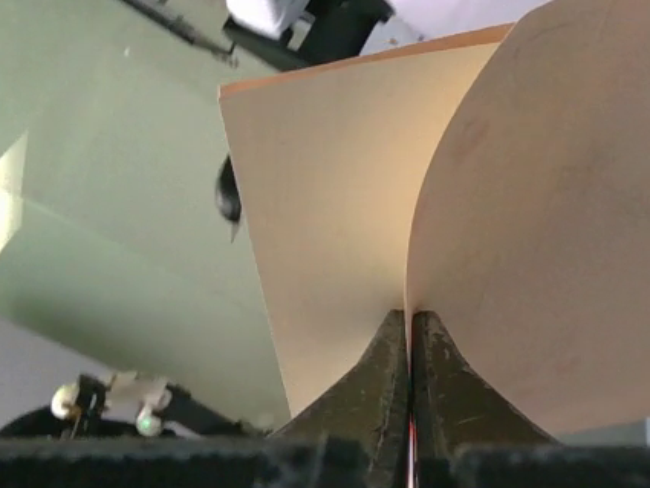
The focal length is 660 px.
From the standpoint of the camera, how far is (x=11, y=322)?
85.06 inches

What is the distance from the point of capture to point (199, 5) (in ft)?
2.865

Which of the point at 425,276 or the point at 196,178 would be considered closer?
the point at 425,276

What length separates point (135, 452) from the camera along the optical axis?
3.6cm

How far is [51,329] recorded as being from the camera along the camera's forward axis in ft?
7.259

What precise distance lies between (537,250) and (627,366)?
59mm

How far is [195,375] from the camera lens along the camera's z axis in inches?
86.62

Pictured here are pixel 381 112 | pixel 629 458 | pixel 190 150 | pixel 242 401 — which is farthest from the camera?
pixel 242 401

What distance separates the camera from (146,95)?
1479 millimetres

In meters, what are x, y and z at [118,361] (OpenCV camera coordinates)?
(-0.663, 0.385, 2.254)

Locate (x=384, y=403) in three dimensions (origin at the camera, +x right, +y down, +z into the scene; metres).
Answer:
(0.008, 0.022, 0.089)

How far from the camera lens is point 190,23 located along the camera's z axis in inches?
34.94

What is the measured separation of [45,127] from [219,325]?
711 millimetres

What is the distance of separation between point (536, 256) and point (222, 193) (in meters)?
0.686

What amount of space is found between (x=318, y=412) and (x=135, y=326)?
6.871 ft

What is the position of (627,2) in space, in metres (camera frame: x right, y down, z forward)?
(0.053, -0.042, 0.109)

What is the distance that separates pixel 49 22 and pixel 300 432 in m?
1.510

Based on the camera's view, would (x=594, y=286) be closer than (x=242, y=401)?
Yes

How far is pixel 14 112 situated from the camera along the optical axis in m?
1.603

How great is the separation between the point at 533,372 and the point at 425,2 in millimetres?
716

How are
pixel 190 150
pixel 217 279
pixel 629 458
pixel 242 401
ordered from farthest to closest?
pixel 242 401 > pixel 217 279 > pixel 190 150 > pixel 629 458

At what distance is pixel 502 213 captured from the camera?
0.131 m

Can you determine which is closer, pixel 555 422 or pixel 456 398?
pixel 456 398
